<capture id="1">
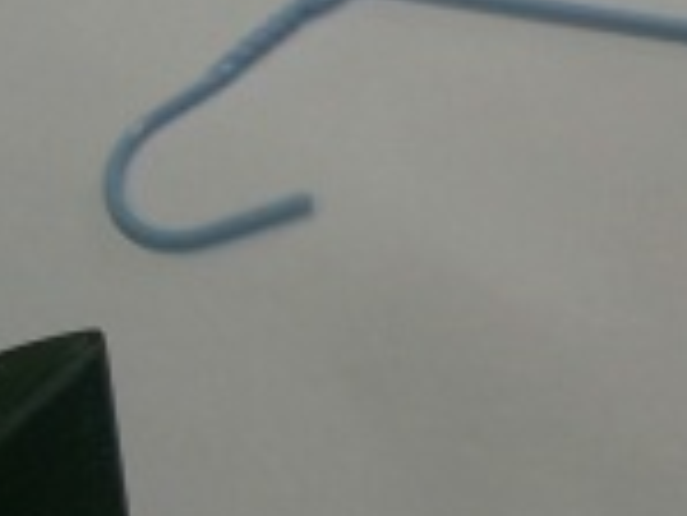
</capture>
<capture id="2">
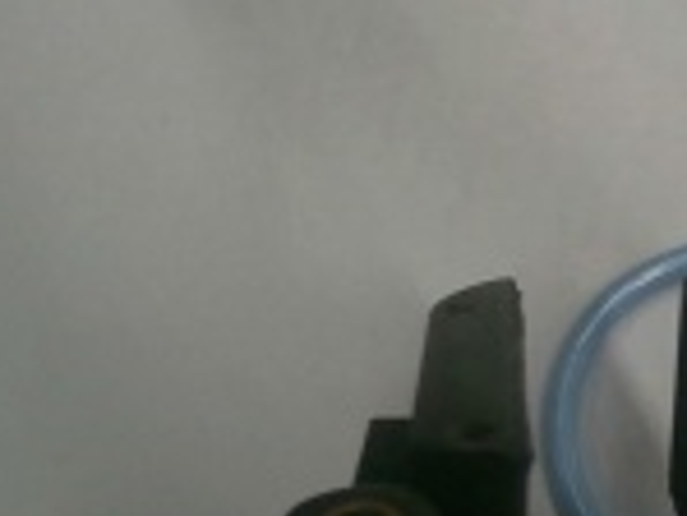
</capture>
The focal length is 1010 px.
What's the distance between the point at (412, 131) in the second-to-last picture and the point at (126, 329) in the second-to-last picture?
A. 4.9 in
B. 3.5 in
B. 3.5 in
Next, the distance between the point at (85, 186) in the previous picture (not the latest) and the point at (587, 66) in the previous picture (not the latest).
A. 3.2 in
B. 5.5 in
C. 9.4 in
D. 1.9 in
B. 5.5 in
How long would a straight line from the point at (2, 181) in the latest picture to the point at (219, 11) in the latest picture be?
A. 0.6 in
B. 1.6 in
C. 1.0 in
B. 1.6 in
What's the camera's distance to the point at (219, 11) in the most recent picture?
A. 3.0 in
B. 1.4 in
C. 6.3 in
C. 6.3 in
